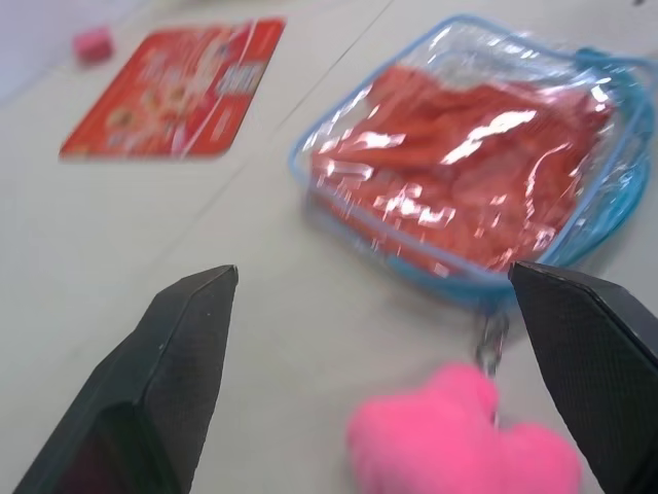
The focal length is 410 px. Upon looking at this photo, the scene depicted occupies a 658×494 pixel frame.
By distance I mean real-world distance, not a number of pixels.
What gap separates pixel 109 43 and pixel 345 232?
0.511 meters

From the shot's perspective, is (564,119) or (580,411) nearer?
(580,411)

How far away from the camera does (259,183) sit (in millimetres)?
354

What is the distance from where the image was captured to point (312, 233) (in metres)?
0.306

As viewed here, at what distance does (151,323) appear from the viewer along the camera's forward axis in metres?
0.067

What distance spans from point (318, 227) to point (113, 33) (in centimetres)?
52.5

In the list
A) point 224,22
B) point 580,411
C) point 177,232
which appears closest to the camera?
point 580,411

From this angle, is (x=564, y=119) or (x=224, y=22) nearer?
(x=564, y=119)

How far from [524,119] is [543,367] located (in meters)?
0.254

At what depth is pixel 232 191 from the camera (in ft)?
1.166

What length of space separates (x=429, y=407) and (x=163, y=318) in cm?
14.0

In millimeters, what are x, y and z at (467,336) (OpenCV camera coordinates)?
(81, 51, 236)

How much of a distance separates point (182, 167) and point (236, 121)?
0.074 meters

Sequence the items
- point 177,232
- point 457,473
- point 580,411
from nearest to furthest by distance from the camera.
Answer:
point 580,411
point 457,473
point 177,232

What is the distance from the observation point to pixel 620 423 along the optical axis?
65 mm

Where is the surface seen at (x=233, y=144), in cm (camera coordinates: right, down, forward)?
(-9.1, -10.1, 39.5)

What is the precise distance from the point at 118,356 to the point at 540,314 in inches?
3.22

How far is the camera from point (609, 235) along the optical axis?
9.40 inches

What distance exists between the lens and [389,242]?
25.8 centimetres

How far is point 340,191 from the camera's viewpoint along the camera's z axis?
0.299 meters

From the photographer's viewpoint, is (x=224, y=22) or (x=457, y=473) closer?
(x=457, y=473)

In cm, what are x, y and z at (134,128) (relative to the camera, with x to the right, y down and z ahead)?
(-21.2, -13.2, 44.4)

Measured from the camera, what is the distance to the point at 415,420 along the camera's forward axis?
16.9 centimetres
